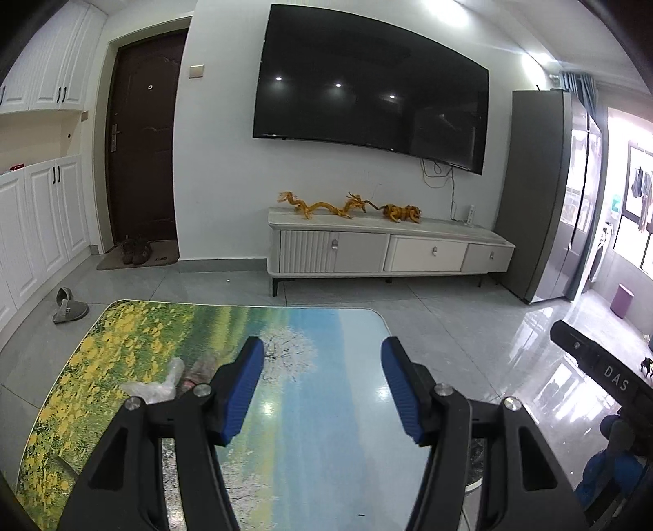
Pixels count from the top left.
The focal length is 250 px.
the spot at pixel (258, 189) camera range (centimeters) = 133.3
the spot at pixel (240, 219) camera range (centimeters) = 139.6
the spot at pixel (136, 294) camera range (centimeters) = 117.9
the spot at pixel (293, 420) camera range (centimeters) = 26.6
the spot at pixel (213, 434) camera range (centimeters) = 6.0
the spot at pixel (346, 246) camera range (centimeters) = 127.1
